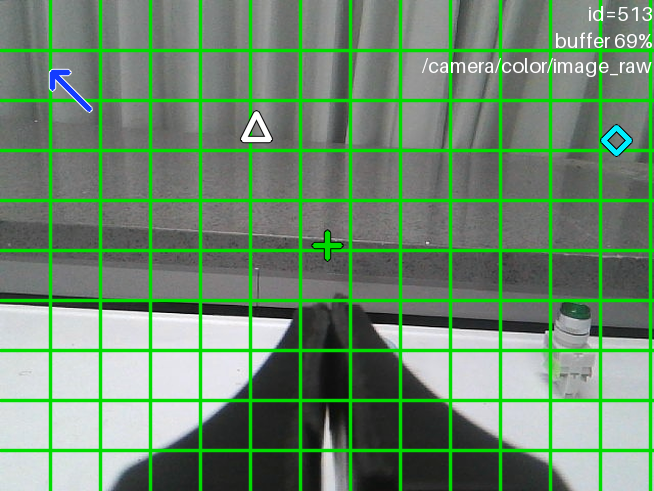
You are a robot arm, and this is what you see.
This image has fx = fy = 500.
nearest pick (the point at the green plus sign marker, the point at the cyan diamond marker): point at the green plus sign marker
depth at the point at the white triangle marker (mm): 1140
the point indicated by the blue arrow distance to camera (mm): 1073
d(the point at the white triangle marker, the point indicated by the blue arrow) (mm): 438
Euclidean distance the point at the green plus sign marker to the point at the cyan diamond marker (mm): 964
